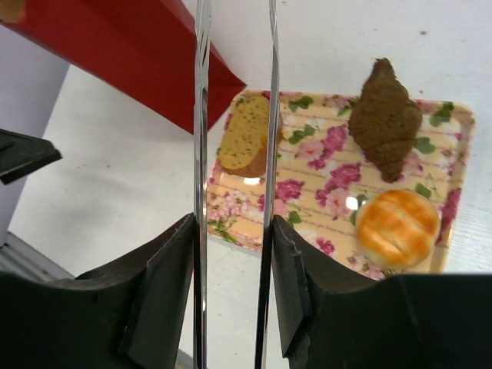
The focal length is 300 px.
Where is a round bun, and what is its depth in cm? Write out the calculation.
Pixel: (397, 223)
Edge pixels: (398, 191), (398, 268)
Size in the image = 268 - 191 = 77 px
Physical size ≈ 7.6 cm
Distance from the camera = focal length · physical size / size in the image = 300 · 7.6 / 77 = 29.6 cm
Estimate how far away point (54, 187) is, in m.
0.626
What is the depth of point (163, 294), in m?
0.090
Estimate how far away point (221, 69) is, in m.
0.407
